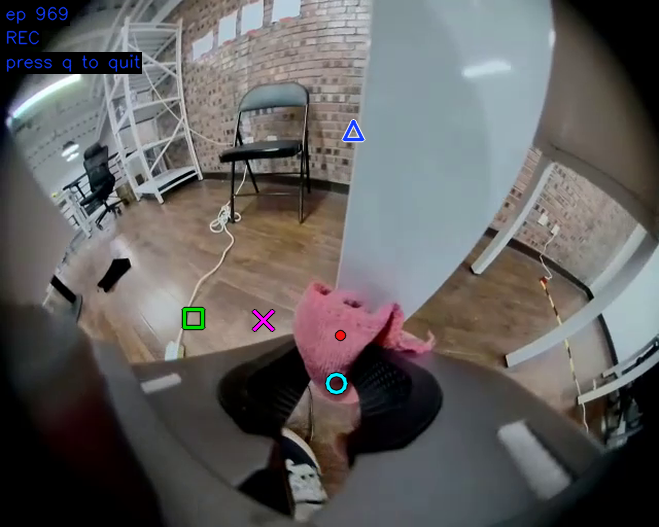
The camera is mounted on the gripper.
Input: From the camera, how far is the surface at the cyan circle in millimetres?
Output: 87 millimetres, roughly.
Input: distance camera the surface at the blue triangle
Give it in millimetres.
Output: Around 861 millimetres.
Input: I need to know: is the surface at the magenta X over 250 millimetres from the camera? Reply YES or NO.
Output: YES
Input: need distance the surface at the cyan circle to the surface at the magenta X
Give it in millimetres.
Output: Close to 480 millimetres.
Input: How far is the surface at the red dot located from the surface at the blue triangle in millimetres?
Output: Roughly 1215 millimetres in a straight line.
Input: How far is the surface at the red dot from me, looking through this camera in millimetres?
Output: I'd estimate 80 millimetres.
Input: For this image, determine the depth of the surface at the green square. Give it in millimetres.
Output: Approximately 445 millimetres.
